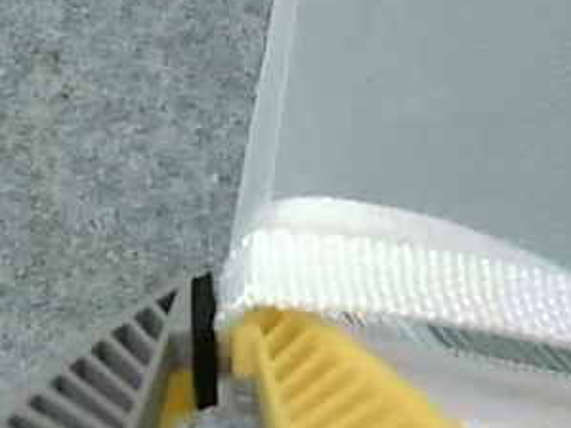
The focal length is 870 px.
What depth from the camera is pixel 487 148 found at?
0.742 ft

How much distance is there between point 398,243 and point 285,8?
0.138m

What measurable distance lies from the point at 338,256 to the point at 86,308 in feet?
0.456

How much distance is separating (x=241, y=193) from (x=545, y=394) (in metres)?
0.123

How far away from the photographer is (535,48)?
0.752ft

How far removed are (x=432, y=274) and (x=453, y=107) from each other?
4.79 inches

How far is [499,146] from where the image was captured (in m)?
0.226

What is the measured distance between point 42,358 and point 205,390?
13.1 centimetres

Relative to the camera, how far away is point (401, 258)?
0.378 ft

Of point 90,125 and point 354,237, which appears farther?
point 90,125

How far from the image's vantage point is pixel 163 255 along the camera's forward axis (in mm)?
241

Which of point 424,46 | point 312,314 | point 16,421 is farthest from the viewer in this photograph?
point 424,46

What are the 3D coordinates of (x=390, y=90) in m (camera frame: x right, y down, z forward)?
(0.028, -0.033, 0.230)

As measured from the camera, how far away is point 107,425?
3.68 inches

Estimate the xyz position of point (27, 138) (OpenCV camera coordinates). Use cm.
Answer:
(-7.1, -2.1, 23.6)

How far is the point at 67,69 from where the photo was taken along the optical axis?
23.8 centimetres

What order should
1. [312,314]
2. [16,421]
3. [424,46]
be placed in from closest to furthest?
1. [16,421]
2. [312,314]
3. [424,46]

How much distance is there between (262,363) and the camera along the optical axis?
0.107 meters

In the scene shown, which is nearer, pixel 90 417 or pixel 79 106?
pixel 90 417

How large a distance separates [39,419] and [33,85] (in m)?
0.162

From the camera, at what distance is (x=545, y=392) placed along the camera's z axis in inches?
5.32

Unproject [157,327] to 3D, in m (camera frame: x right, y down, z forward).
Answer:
(-0.017, 0.015, 0.116)
